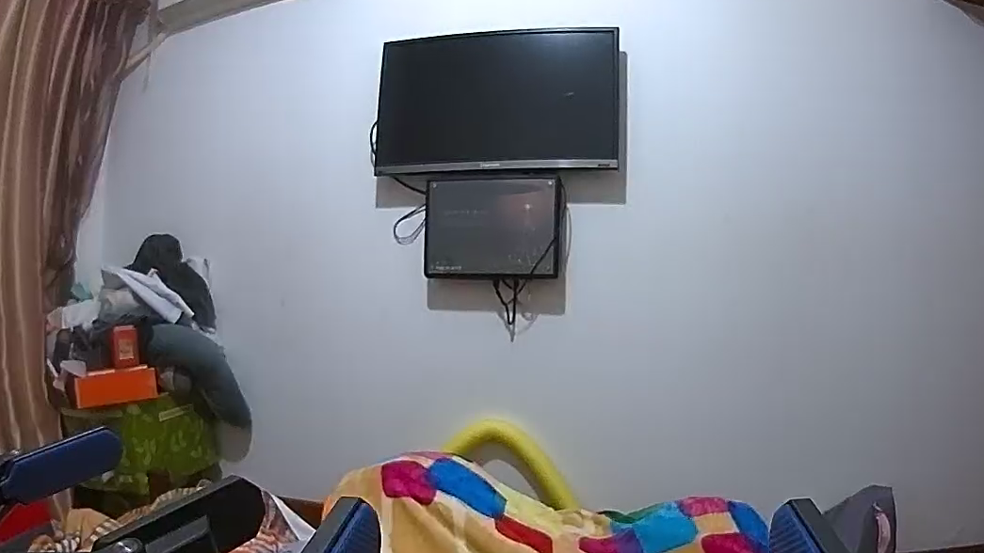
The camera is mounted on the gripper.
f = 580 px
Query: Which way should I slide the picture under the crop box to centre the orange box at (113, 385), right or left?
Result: Right.
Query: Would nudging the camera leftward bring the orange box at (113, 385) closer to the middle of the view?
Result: Yes.
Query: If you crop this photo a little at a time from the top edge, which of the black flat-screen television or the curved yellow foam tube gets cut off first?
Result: The black flat-screen television.
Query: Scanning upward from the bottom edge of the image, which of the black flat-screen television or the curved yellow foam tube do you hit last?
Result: The black flat-screen television.
